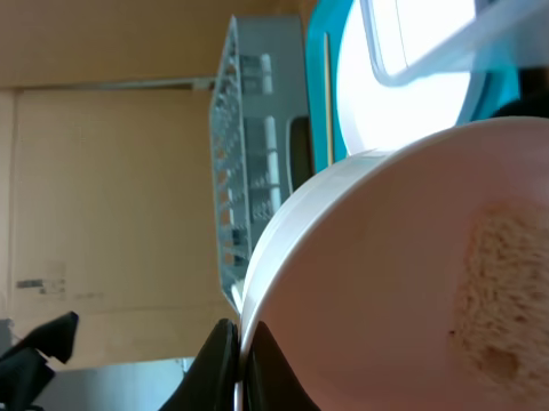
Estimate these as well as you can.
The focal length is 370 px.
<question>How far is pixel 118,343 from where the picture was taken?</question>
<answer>1.001 m</answer>
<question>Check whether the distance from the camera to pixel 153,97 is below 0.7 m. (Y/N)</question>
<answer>N</answer>
